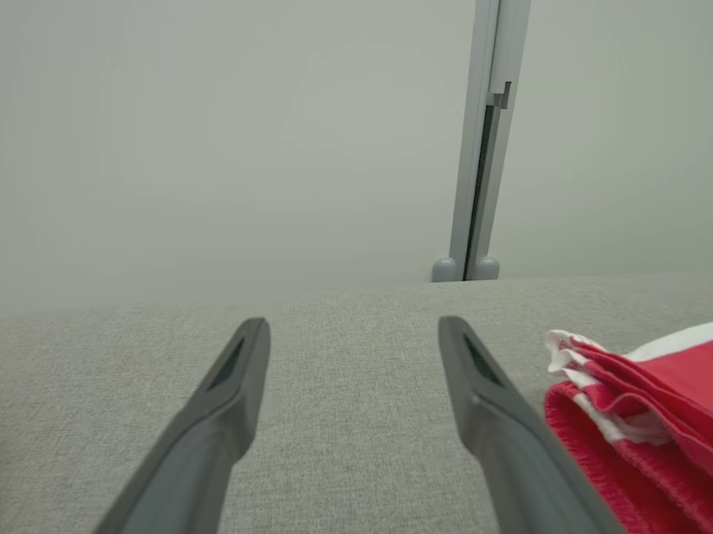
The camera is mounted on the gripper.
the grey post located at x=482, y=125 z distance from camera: 0.63 meters.
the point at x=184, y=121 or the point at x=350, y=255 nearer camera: The point at x=184, y=121.
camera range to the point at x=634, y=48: 0.58 meters.
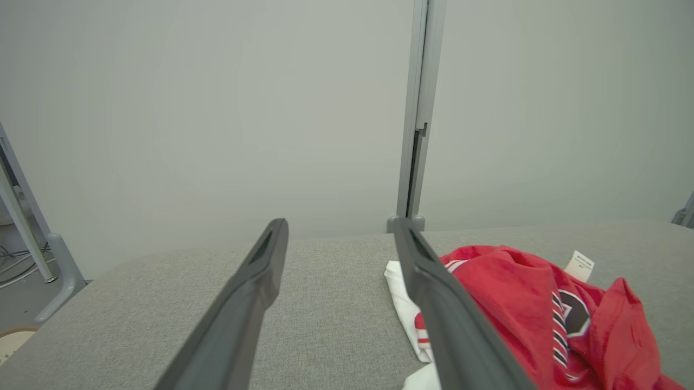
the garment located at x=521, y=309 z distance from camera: 0.20 meters.
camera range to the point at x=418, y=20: 0.58 meters.
